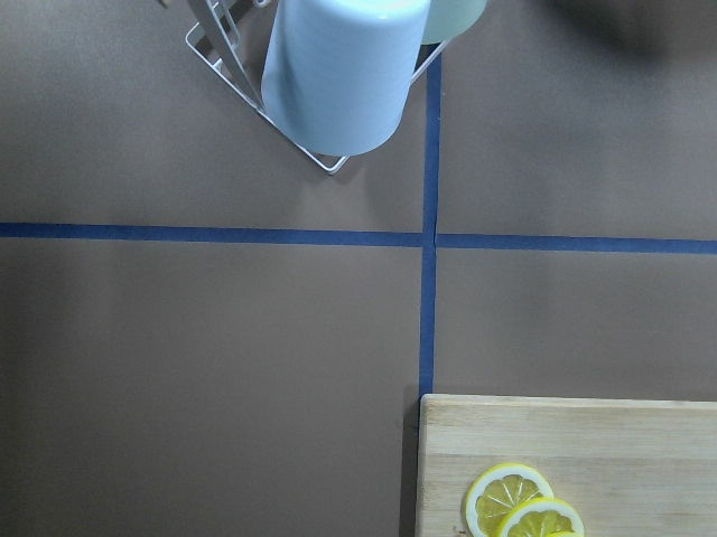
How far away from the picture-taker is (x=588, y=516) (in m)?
0.347

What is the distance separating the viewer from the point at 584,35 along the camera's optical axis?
1.182 feet

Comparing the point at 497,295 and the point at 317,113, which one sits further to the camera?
the point at 497,295

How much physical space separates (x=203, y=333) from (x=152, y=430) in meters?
0.074

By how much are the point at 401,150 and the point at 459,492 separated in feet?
0.767

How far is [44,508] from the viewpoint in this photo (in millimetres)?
355

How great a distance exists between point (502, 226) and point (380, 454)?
0.586 feet

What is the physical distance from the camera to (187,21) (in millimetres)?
356

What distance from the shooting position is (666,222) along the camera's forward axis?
36.2 centimetres

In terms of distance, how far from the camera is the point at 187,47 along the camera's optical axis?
35.6 cm

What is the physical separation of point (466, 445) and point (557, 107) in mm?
239

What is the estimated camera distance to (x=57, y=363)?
35.5 centimetres

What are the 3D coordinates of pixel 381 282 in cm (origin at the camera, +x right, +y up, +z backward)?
(1.5, -0.8, -35.9)

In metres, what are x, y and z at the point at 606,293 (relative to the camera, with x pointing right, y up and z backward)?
(0.172, -0.015, -0.361)

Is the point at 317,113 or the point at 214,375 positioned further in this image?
the point at 214,375

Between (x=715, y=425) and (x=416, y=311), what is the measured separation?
214 mm

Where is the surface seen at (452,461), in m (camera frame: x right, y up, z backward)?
(0.062, -0.126, -0.345)

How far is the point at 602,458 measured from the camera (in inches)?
13.64

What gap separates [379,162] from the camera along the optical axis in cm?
35.8

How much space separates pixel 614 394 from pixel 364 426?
0.175 metres
